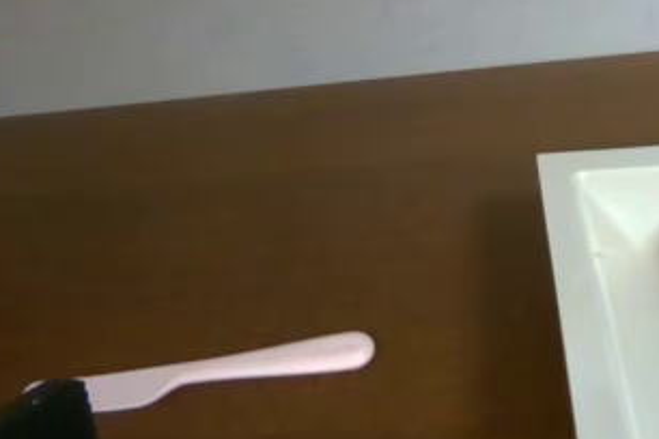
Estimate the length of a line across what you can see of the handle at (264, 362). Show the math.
True size ≈ 9.4 cm
Edge pixels: (178, 375), (374, 347)
Size in pixels = √((374 − 178)² + (375 − 347)²) = 198 px
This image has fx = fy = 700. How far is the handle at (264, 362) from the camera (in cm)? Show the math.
Depth = focal length × true size / size in pixels = 700 × 9.4 / 198 = 33.2 cm
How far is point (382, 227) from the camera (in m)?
0.42
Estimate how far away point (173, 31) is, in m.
0.59
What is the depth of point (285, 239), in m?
0.42
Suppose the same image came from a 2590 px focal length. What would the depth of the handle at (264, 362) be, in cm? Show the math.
Depth = focal length × true size / size in pixels = 2590 × 9.4 / 198 = 123.0 cm
